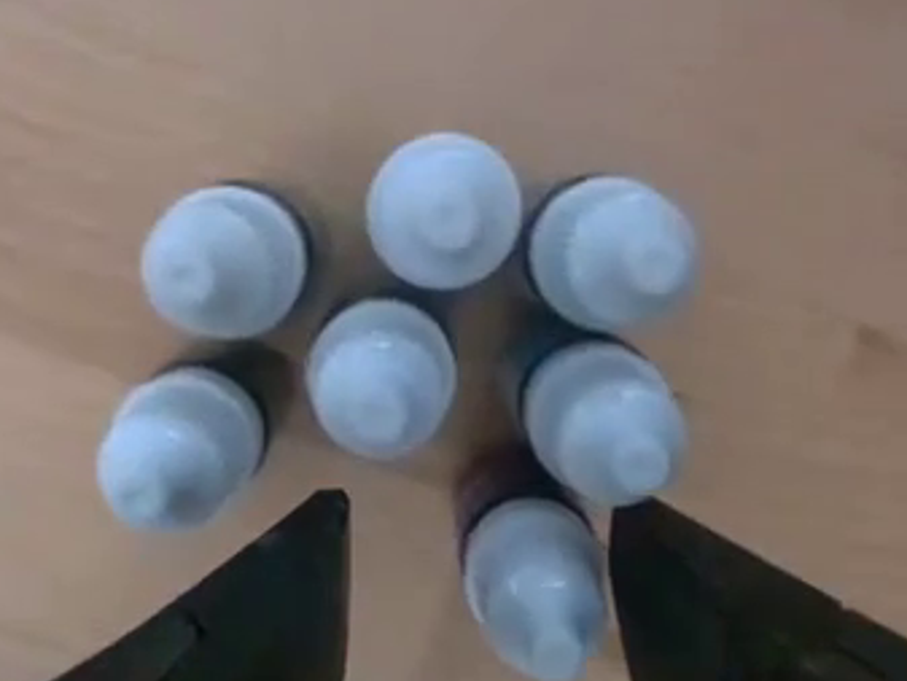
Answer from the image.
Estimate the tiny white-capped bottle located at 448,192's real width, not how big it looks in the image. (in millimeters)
approximately 17 millimeters
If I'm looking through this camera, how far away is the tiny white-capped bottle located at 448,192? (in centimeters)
approximately 9.0 centimeters
